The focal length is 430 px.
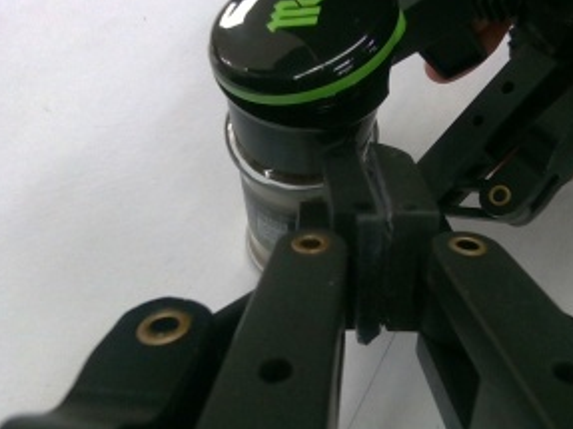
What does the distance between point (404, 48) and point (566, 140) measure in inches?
2.47

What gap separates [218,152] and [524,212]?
0.484 feet

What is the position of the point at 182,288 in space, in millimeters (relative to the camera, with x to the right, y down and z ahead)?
(-41, 30, 180)

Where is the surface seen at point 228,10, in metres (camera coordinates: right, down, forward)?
(-0.012, -0.045, 0.097)

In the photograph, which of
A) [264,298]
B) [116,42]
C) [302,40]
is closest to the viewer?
[264,298]

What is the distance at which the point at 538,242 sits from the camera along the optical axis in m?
0.187

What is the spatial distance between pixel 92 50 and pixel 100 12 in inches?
1.19

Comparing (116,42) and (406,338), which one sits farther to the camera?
(116,42)

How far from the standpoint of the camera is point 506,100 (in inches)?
3.91

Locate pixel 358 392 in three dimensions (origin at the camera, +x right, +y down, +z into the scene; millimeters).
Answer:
(27, 67, 159)

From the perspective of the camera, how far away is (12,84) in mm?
231

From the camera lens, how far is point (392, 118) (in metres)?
0.221

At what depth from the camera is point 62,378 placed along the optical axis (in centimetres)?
16.4

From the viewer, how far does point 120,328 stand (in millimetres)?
65

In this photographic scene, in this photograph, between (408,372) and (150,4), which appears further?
(150,4)

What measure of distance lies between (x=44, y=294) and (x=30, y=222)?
34 mm

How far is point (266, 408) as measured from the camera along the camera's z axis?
1.90 inches

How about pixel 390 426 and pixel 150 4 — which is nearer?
pixel 390 426

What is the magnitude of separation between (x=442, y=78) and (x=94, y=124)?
16.2 centimetres

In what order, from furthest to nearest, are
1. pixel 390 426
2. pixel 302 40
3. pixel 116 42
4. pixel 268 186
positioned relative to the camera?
1. pixel 116 42
2. pixel 390 426
3. pixel 268 186
4. pixel 302 40

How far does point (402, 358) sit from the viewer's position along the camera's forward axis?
16.5 centimetres

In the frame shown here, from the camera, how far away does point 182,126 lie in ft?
0.719

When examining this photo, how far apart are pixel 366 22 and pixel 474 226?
0.132 m
